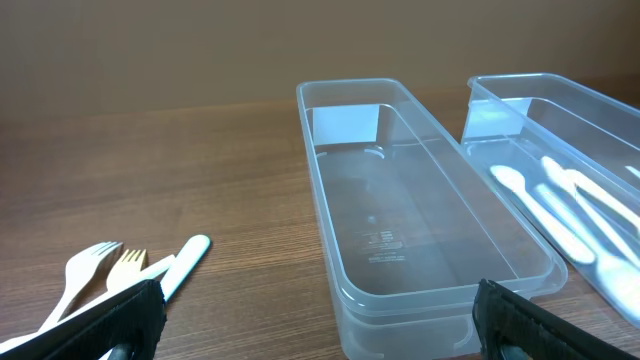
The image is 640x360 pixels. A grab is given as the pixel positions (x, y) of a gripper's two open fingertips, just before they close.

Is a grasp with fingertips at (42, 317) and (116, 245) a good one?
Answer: No

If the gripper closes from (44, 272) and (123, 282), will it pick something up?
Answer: Yes

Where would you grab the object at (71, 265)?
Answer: [[58, 260], [111, 294]]

